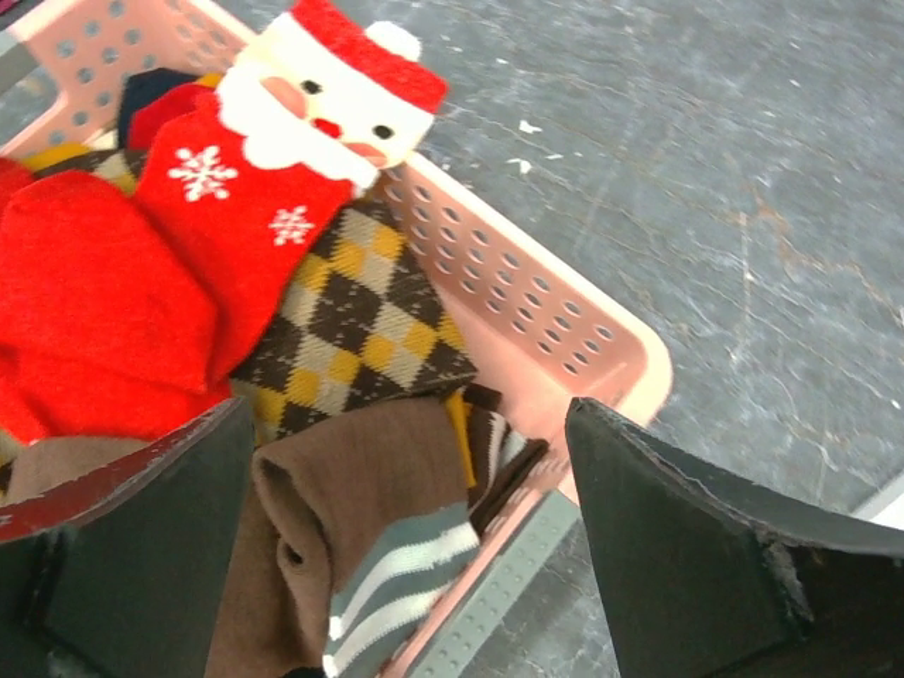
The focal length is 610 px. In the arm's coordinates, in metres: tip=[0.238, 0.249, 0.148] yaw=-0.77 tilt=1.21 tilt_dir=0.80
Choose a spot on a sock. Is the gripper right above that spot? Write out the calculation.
Sock: at (370, 543)
Going straight down, the gripper lands at: (411, 454)
Offset right in the image ≈ -0.014 m
Offset up in the image ≈ -0.030 m
Image right, in the arm's axes = (cos(yaw), sin(yaw)) = (cos(-0.77), sin(-0.77)) = (0.718, -0.696)
Image up, in the arm's axes = (-sin(yaw), cos(yaw)) = (0.696, 0.718)
Move = offset right × image right + offset up × image up = -0.014 × (0.718, -0.696) + (-0.030) × (0.696, 0.718) = (-0.031, -0.012) m
New position = tip + move = (0.238, 0.249) + (-0.031, -0.012) = (0.207, 0.237) m
Distance to move = √((-0.031)² + (-0.012)²) = 0.033 m
Lined up (within 0.02 m)? 0.033 ≥ 0.02, so no
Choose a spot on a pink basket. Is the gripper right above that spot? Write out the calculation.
Pink basket: at (561, 345)
Going straight down, the gripper lands at: (411, 454)
Offset right in the image ≈ 0.064 m
Offset up in the image ≈ 0.049 m
Image right, in the arm's axes = (cos(yaw), sin(yaw)) = (cos(-0.77), sin(-0.77)) = (0.718, -0.696)
Image up, in the arm's axes = (-sin(yaw), cos(yaw)) = (0.696, 0.718)
Move = offset right × image right + offset up × image up = 0.064 × (0.718, -0.696) + 0.049 × (0.696, 0.718) = (0.080, -0.009) m
New position = tip + move = (0.238, 0.249) + (0.080, -0.009) = (0.318, 0.240) m
Distance to move = √(0.080² + (-0.009)²) = 0.081 m
Lined up (within 0.02 m)? 0.081 ≥ 0.02, so no
